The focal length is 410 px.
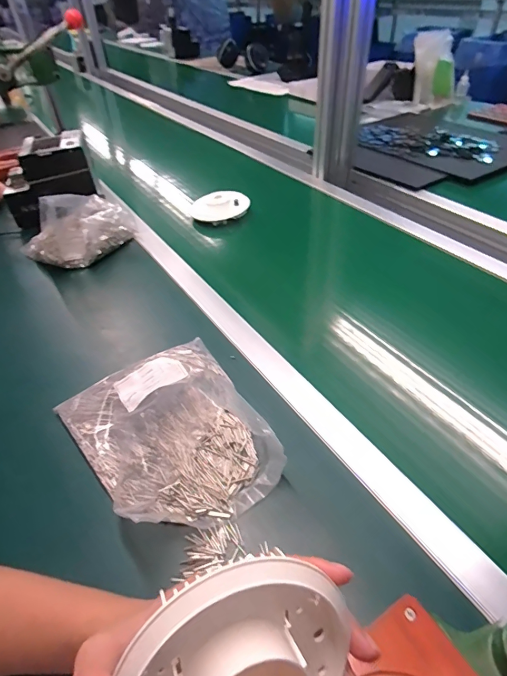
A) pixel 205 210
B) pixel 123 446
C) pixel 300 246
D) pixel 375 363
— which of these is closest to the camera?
pixel 123 446

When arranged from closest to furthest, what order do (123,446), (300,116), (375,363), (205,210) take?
(123,446), (375,363), (205,210), (300,116)

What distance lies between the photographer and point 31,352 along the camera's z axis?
2.009ft

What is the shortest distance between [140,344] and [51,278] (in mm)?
283

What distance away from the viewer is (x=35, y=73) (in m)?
1.082

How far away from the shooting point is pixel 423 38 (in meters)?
1.490

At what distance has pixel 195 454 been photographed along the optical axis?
44.9cm

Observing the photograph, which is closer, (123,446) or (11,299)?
(123,446)

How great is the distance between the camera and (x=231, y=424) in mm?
471

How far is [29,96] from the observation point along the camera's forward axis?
182.7 centimetres

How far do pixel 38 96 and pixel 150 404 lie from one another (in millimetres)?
2070

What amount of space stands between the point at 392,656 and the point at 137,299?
582 millimetres

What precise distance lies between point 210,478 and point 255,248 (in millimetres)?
1462

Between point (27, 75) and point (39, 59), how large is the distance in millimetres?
91

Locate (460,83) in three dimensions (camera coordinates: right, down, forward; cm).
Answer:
(78.7, -96.5, 155.6)

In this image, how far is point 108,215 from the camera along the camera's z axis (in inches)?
29.38

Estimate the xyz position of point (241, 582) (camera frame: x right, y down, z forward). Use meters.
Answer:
(-0.006, 0.113, 0.190)

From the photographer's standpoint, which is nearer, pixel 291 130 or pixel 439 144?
pixel 439 144

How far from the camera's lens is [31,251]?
776 millimetres

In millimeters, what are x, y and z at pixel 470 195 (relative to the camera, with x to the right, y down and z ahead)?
(495, -324, 937)

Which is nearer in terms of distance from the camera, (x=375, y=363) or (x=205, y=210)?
(x=375, y=363)

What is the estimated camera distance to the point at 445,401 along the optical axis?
0.497 metres

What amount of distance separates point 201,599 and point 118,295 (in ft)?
2.015
